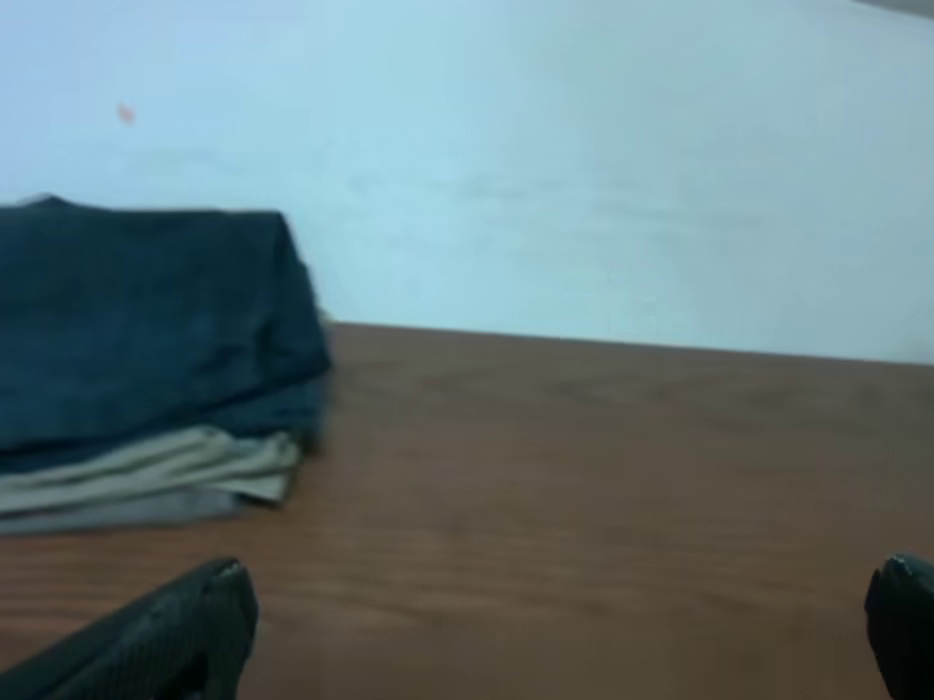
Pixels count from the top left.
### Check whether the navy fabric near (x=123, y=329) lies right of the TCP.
No.

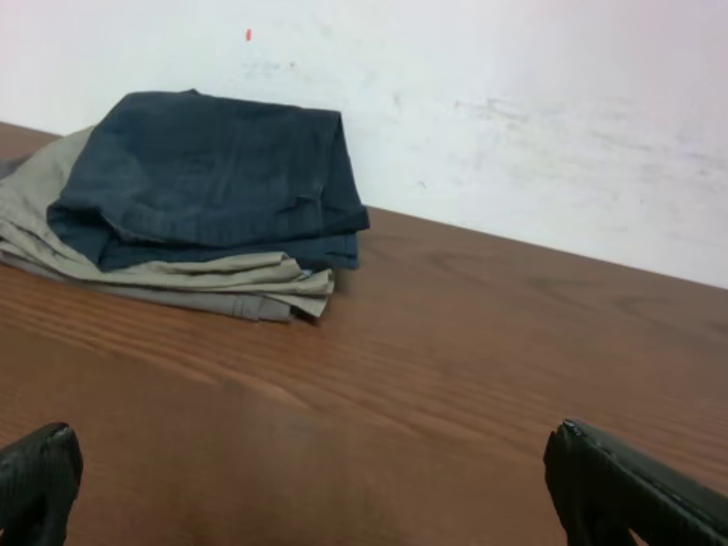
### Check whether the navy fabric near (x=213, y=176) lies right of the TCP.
No.

